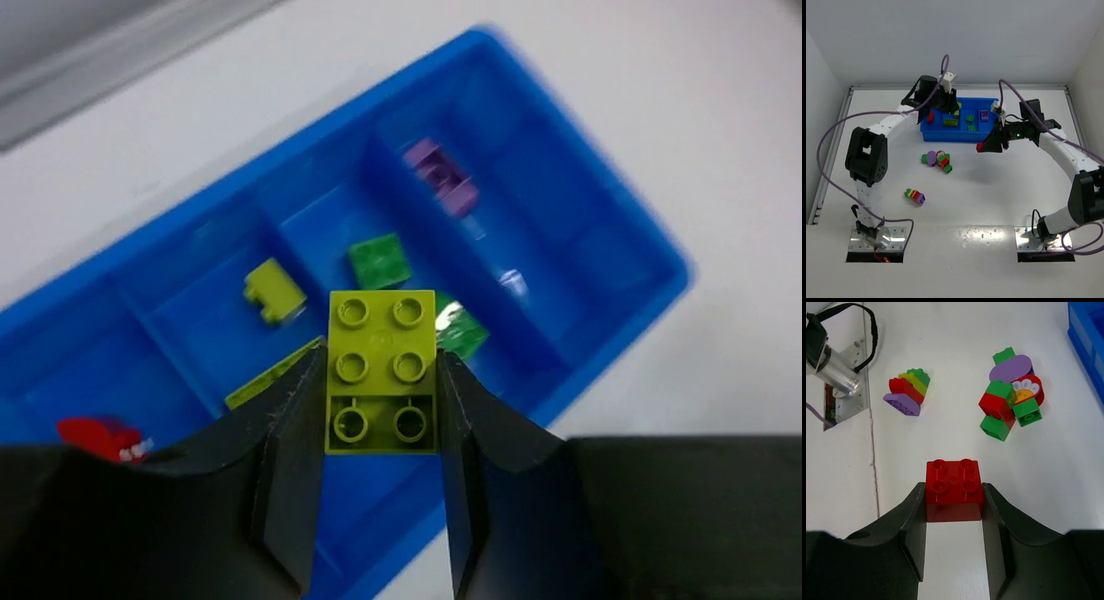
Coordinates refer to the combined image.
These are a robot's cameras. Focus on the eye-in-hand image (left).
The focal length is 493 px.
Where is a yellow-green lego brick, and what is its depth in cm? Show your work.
Position in the image: (382, 363)
Opposite edges: (380, 290), (380, 454)
Size in pixels = 454 - 290 = 164 px
Real size ≈ 4.8 cm
Depth = focal length * real size / size in pixels = 493 * 4.8 / 164 = 14.4 cm
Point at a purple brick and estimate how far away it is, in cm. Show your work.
Position in the image: (439, 176)
Opposite edges: (417, 142), (470, 211)
Size in pixels = sqrt((470 - 417)^2 + (211 - 142)^2) = 87 px
Real size ≈ 5.8 cm
Depth = focal length * real size / size in pixels = 493 * 5.8 / 87 = 32.9 cm
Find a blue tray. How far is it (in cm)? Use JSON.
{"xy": [634, 213], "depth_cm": 28.4}
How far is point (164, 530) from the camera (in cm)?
5.2
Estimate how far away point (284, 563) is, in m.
0.09
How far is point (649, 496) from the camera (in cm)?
3.1
